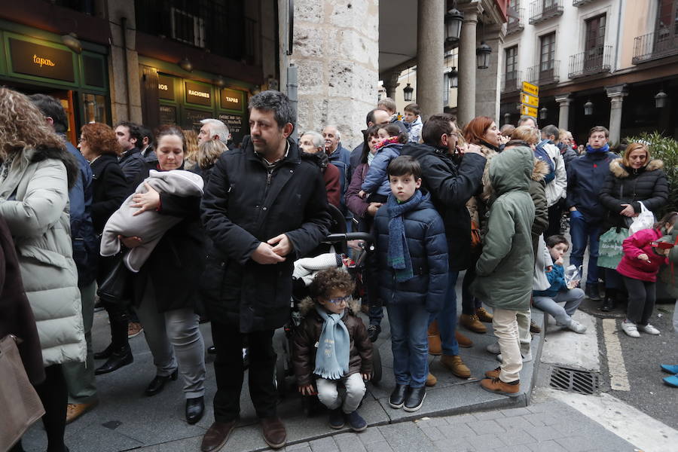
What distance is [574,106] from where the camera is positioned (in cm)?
2652

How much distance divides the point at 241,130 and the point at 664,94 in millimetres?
19050

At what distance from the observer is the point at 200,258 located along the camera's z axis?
2.91 m

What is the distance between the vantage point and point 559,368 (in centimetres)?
402

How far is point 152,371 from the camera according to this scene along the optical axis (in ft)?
11.7

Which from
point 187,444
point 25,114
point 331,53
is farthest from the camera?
point 331,53

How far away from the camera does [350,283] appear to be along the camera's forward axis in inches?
110

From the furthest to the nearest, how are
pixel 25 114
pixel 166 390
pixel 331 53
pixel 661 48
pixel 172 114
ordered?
1. pixel 661 48
2. pixel 172 114
3. pixel 331 53
4. pixel 166 390
5. pixel 25 114

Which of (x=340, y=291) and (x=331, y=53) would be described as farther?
(x=331, y=53)

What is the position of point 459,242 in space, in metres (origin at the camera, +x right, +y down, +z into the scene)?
(0.94, 0.13, 3.37)

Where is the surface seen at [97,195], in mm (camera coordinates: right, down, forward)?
(-1969, -249, 3527)

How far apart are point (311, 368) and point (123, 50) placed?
753 centimetres

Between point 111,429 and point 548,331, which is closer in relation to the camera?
point 111,429

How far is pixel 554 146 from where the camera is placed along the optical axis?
18.6 ft

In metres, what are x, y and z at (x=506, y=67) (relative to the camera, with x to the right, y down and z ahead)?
(11.51, -10.89, 29.70)

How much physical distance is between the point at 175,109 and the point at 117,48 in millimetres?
1686

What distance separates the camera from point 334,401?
9.08 feet

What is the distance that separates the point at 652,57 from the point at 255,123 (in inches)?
945

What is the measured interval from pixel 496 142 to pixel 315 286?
7.05 ft

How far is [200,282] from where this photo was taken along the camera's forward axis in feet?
8.40

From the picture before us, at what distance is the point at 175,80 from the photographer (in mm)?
9148

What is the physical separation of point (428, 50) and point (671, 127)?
1935 cm

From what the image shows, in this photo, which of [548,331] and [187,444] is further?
[548,331]
